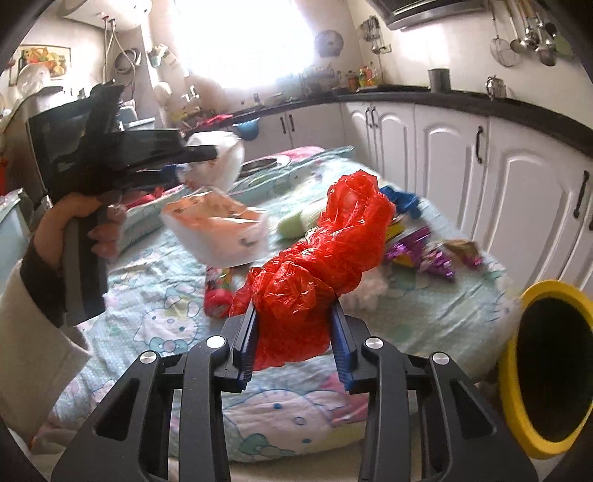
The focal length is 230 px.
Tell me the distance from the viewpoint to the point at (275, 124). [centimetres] About 143.2 centimetres
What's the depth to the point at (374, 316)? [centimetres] About 19.0 centimetres
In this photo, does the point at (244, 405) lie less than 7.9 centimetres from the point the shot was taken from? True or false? False
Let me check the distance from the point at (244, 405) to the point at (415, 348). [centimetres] About 14.5 centimetres
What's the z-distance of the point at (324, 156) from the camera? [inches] About 22.9 inches
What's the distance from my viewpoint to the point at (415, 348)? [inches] About 6.0 inches
